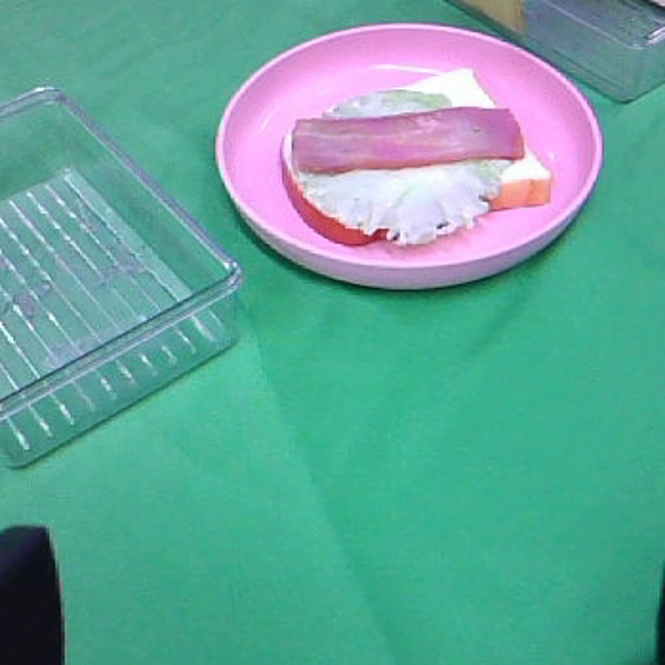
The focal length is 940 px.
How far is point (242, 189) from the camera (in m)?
0.513
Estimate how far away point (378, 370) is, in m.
0.452
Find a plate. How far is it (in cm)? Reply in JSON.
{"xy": [332, 67], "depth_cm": 57.9}
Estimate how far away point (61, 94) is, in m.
0.520
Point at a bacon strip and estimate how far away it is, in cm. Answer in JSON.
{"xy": [446, 134], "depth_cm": 51.5}
